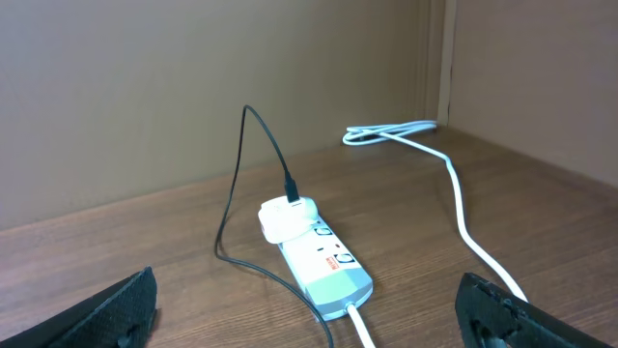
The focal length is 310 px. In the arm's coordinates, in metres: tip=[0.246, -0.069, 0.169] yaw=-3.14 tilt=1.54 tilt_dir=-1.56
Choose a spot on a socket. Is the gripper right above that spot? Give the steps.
Socket: at (323, 266)
Where the gripper would land: below the image
Offset right in the image ≈ -0.001 m
Offset up in the image ≈ 0.176 m
Image right, in the arm's axes = (cos(yaw), sin(yaw)) = (cos(-3.14), sin(-3.14)) = (-1.000, -0.002)
Image up, in the arm's axes = (-sin(yaw), cos(yaw)) = (0.002, -1.000)
Move = offset right × image right + offset up × image up = -0.001 × (-1.000, -0.002) + 0.176 × (0.002, -1.000) = (0.001, -0.176) m
Goal = tip + move = (0.246, -0.069) + (0.001, -0.176) = (0.247, -0.245) m
Distance to move = √(0.001² + (-0.176)²) = 0.176 m
Lined up (within 0.02 m)? 0.176 ≥ 0.02, so no
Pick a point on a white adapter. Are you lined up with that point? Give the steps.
White adapter: at (287, 214)
Where the gripper would land: below the image
Offset right in the image ≈ -0.039 m
Offset up in the image ≈ 0.232 m
Image right, in the arm's axes = (cos(yaw), sin(yaw)) = (cos(-3.14), sin(-3.14)) = (-1.000, -0.002)
Image up, in the arm's axes = (-sin(yaw), cos(yaw)) = (0.002, -1.000)
Move = offset right × image right + offset up × image up = -0.039 × (-1.000, -0.002) + 0.232 × (0.002, -1.000) = (0.039, -0.232) m
Goal = tip + move = (0.246, -0.069) + (0.039, -0.232) = (0.285, -0.301) m
Distance to move = √(0.039² + (-0.232)²) = 0.235 m
Lined up (within 0.02 m)? 0.235 ≥ 0.02, so no
